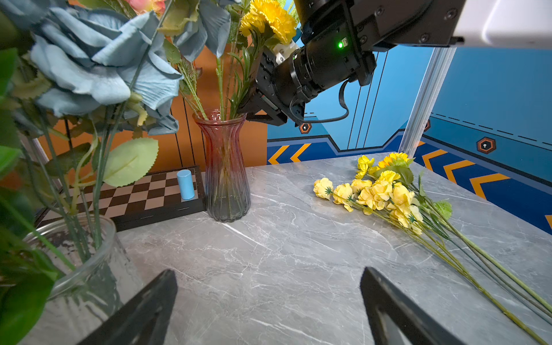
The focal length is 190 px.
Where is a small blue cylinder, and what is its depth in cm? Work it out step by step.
Position in the image: (185, 174)
Edges: (183, 169), (188, 199)
Apparent size = sqrt((188 - 183)^2 + (199 - 169)^2) = 30 px
Real size ≈ 6.4 cm
Distance from the camera = focal length * real size / apparent size = 190 * 6.4 / 30 = 40.5 cm
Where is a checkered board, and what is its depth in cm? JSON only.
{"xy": [144, 203], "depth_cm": 42.2}
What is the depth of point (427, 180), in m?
0.60
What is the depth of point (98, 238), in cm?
14.5
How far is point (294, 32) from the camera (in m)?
0.27
